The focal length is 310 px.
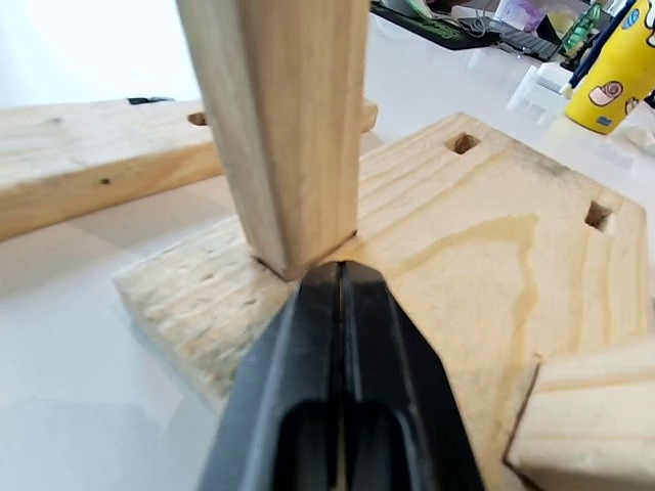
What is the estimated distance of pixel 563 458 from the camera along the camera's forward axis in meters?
0.075

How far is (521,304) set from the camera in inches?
4.40

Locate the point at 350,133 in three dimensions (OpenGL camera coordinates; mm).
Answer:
(5, 36, -88)

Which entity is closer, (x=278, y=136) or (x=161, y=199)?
(x=278, y=136)

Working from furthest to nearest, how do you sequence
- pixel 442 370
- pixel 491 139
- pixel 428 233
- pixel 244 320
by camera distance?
pixel 491 139, pixel 428 233, pixel 244 320, pixel 442 370

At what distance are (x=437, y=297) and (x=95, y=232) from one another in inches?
5.35

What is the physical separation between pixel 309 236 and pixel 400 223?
48 mm

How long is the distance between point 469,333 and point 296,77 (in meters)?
0.088

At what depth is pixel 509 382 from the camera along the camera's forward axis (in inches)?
3.62

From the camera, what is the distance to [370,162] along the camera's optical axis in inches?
5.88

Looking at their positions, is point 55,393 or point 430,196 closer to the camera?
point 55,393

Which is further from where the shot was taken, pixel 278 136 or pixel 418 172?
pixel 418 172

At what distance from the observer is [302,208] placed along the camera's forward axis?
8.6cm

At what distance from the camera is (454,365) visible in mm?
91

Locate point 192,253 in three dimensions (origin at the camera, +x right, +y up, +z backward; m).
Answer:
(-0.046, 0.002, -0.103)

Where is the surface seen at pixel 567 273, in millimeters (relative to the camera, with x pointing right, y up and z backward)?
(95, -5, -126)

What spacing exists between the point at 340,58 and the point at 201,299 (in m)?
0.073

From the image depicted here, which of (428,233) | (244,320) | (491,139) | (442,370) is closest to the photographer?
(442,370)

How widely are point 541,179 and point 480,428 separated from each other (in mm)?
145

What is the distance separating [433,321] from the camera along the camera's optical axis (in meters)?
0.100

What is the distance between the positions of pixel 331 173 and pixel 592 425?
3.69 inches

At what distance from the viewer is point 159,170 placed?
5.53 inches

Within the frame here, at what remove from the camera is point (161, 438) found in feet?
0.287
